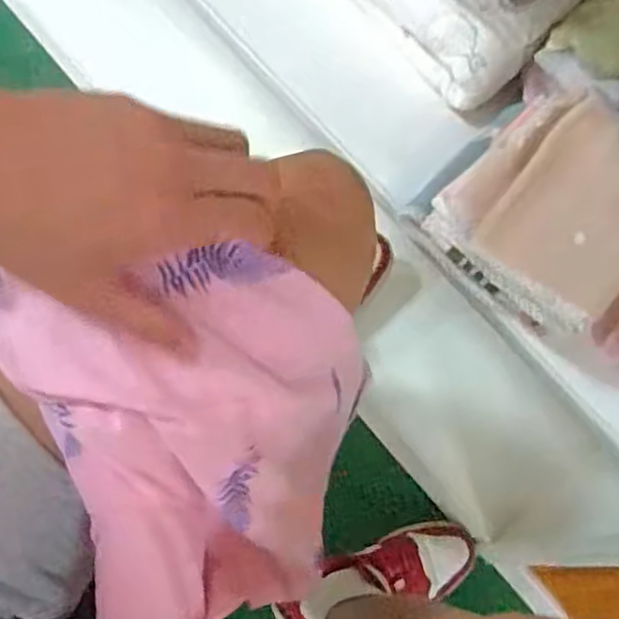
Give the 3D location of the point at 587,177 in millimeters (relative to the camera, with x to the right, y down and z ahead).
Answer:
(176, -81, 493)

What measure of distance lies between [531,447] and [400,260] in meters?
0.301

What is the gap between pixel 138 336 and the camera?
1.087ft

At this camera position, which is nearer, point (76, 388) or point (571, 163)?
point (76, 388)

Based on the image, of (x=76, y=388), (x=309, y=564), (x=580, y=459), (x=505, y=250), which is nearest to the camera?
(x=76, y=388)

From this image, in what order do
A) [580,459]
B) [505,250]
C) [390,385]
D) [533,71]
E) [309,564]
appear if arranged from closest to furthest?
[309,564] → [505,250] → [533,71] → [580,459] → [390,385]

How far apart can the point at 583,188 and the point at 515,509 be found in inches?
19.29

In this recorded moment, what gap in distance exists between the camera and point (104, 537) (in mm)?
338

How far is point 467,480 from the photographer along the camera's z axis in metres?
0.891

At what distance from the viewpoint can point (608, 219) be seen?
1.631 ft

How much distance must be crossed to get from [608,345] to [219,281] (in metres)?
0.319

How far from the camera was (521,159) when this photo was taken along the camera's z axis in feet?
1.627

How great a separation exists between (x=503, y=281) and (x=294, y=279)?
0.583 ft

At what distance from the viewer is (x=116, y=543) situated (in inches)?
13.31

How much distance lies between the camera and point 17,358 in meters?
0.352

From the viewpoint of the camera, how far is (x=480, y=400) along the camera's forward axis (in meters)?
0.870

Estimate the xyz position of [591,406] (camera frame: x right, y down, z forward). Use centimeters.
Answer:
(21.1, 7.7, 55.5)

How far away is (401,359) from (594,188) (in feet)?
1.537

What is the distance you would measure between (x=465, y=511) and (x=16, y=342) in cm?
70.3

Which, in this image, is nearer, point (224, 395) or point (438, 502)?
point (224, 395)

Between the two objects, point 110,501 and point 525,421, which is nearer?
point 110,501

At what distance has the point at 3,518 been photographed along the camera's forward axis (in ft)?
1.208

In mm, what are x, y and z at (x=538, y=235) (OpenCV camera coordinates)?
(147, -44, 489)
